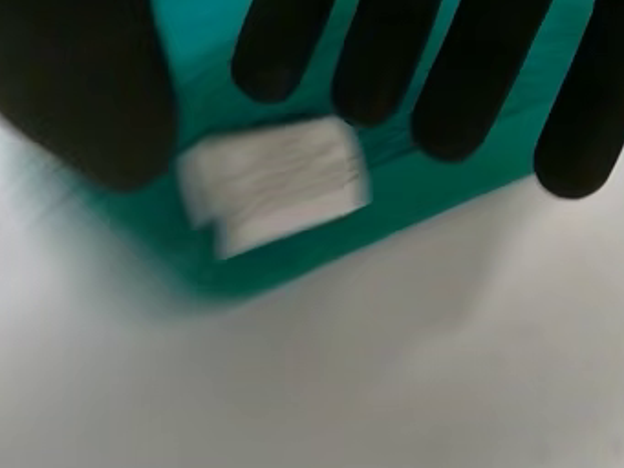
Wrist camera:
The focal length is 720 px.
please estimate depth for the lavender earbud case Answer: No lavender earbud case visible.
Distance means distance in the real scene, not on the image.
Can you measure pixel (68, 443) to pixel (154, 340)? Answer: 0.029 meters.
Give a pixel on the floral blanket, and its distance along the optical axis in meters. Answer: Floral blanket not visible.
How far into the scene is the white tag, counting from the camera? Answer: 0.188 meters.
